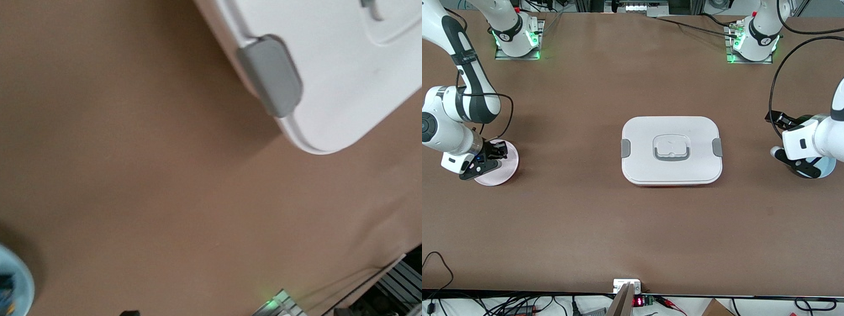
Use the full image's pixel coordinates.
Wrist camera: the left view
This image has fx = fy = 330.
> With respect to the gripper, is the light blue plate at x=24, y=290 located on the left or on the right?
left
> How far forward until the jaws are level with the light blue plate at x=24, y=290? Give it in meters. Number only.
0.211
